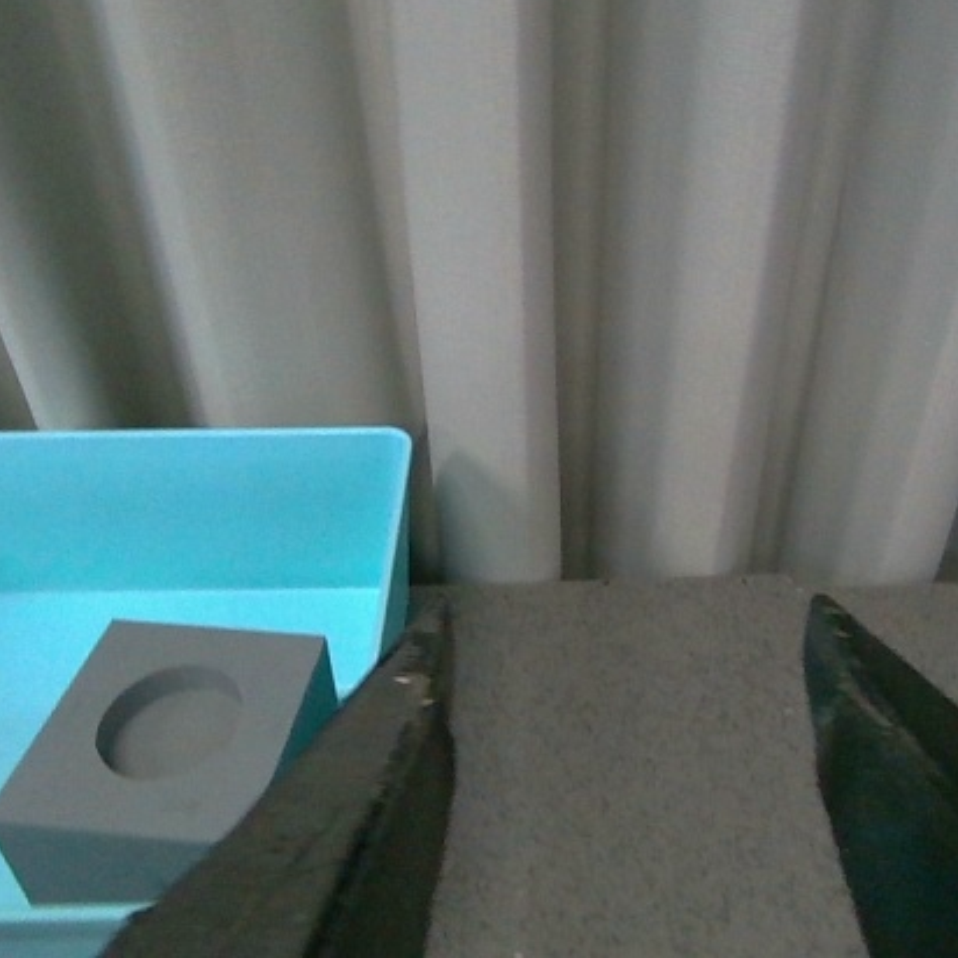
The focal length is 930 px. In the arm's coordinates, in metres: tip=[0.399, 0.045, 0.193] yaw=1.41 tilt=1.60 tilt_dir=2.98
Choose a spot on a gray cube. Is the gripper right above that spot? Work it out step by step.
Gray cube: pixel (170, 731)
Spot straight below the gripper: below the picture
Error right in the picture ~ -0.151 m
Error up in the picture ~ 0.166 m
Picture right, in the arm's axes = (cos(yaw), sin(yaw)) = (cos(1.41), sin(1.41)) = (0.160, 0.987)
Picture up, in the arm's axes = (-sin(yaw), cos(yaw)) = (-0.987, 0.160)
Move = error right * picture right + error up * picture up = -0.151 * (0.160, 0.987) + 0.166 * (-0.987, 0.160) = (-0.188, -0.122) m
Target = tip + move = (0.399, 0.045) + (-0.188, -0.122) = (0.211, -0.077) m
Distance to move = sqrt((-0.188)**2 + (-0.122)**2) = 0.224 m
Lined up (within 0.02 m)? 0.224 >= 0.02, so no
